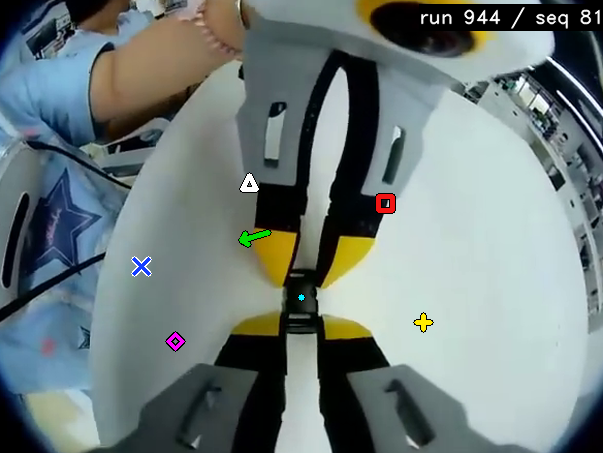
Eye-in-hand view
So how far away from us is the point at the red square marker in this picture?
96 mm

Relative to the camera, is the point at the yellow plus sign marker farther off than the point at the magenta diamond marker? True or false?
true

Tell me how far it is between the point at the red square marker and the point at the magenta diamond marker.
140 mm

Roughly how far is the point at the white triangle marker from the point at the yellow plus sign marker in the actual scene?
166 mm

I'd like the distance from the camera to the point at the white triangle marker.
163 mm

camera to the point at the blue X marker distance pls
118 mm

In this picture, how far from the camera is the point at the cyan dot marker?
124 mm

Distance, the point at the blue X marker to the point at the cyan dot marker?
110 mm

